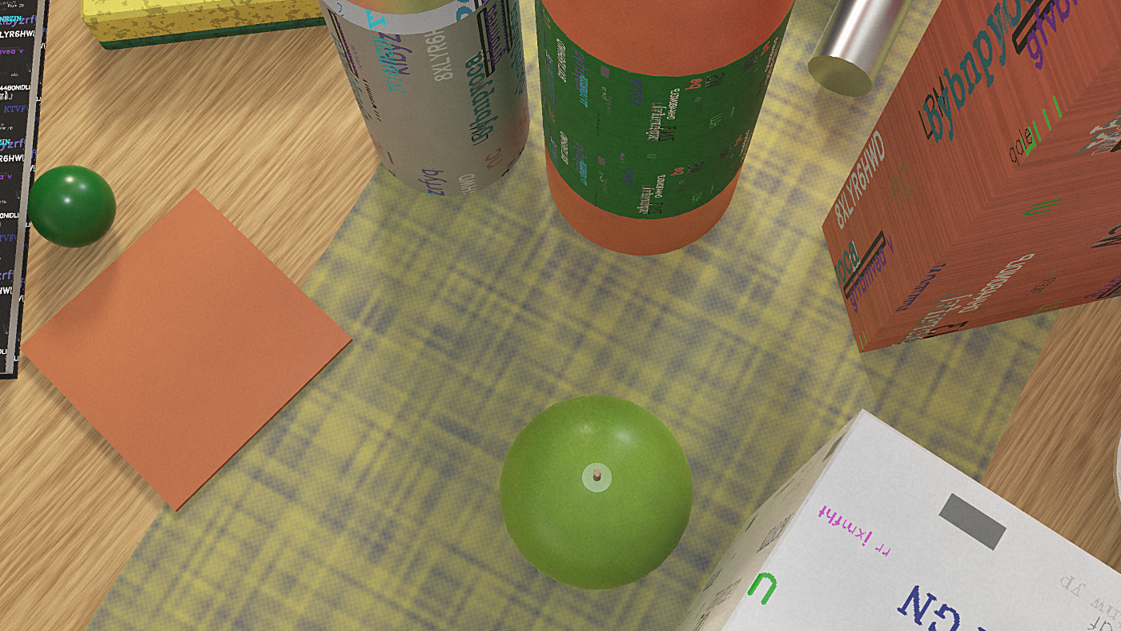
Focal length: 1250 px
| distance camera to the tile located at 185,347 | 18.7 inches |
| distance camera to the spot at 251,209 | 19.5 inches |
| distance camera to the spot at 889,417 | 18.3 inches |
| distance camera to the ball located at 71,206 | 18.2 inches |
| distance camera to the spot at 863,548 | 10.1 inches |
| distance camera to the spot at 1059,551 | 10.1 inches |
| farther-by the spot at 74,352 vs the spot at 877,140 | 3.0 inches |
